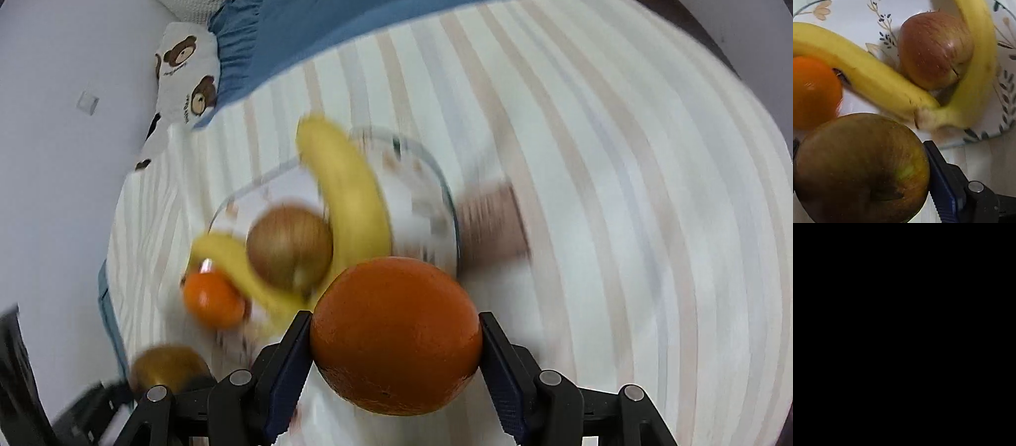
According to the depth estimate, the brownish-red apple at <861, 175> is 0.085 m from the camera.
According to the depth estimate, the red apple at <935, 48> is 0.152 m from the camera.
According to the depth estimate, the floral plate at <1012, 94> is 0.208 m from the camera.
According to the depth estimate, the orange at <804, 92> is 0.145 m from the camera.
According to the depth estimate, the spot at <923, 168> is 0.100 m from the camera.
